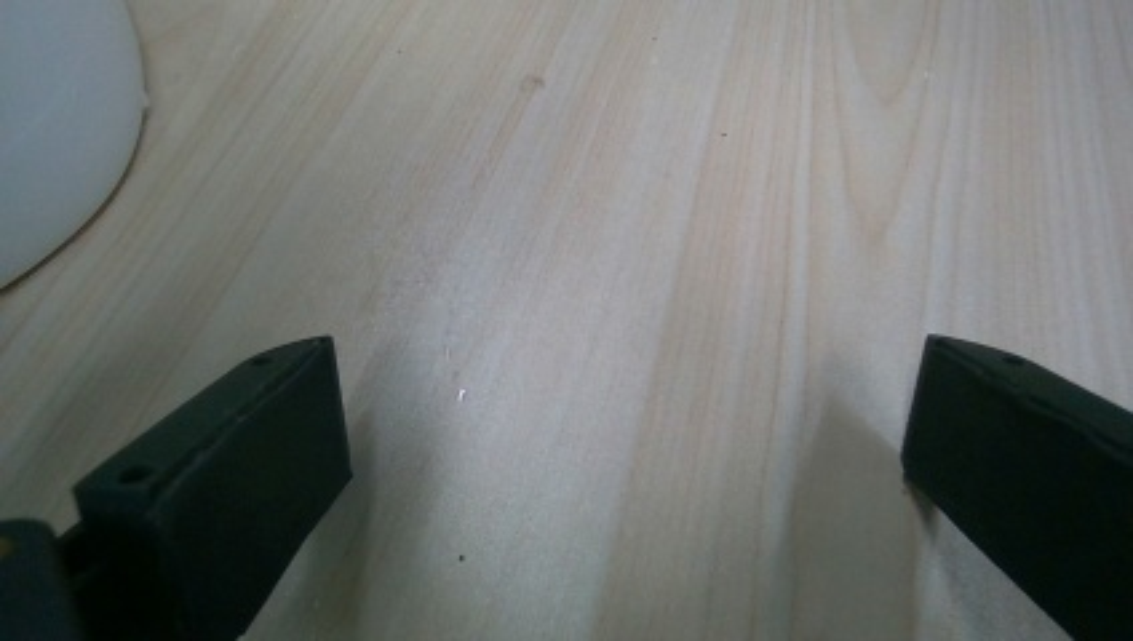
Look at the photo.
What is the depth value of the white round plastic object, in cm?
~10.7 cm
